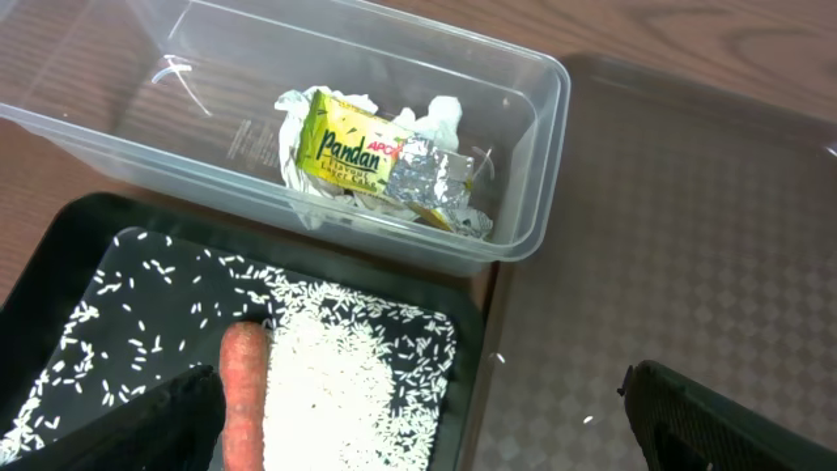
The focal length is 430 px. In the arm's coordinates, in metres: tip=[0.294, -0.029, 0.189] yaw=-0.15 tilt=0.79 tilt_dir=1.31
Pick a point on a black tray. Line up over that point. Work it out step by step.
Black tray: pixel (94, 217)
Where the gripper would land: (386, 383)
Offset right in the picture ≈ -0.192 m
Offset up in the picture ≈ 0.099 m
Picture right, in the arm's axes = (cos(yaw), sin(yaw)) = (cos(-0.15), sin(-0.15)) = (0.989, -0.149)
Picture up, in the arm's axes = (-sin(yaw), cos(yaw)) = (0.149, 0.989)
Move = offset right × picture right + offset up × picture up = -0.192 × (0.989, -0.149) + 0.099 × (0.149, 0.989) = (-0.175, 0.127) m
Target = tip + move = (0.294, -0.029) + (-0.175, 0.127) = (0.119, 0.098) m
Length of the move = √((-0.175)² + 0.127²) = 0.216 m
Lined up before the move (within 0.02 m)? 0.216 ≥ 0.02, so no
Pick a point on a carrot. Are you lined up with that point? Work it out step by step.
Carrot: pixel (245, 338)
Where the gripper would land: (386, 383)
Offset right in the picture ≈ -0.087 m
Offset up in the picture ≈ 0.025 m
Picture right, in the arm's axes = (cos(yaw), sin(yaw)) = (cos(-0.15), sin(-0.15)) = (0.989, -0.149)
Picture up, in the arm's axes = (-sin(yaw), cos(yaw)) = (0.149, 0.989)
Move = offset right × picture right + offset up × picture up = -0.087 × (0.989, -0.149) + 0.025 × (0.149, 0.989) = (-0.082, 0.038) m
Target = tip + move = (0.294, -0.029) + (-0.082, 0.038) = (0.212, 0.009) m
Length of the move = √((-0.082)² + 0.038²) = 0.090 m
Lined up (within 0.02 m)? 0.090 ≥ 0.02, so no
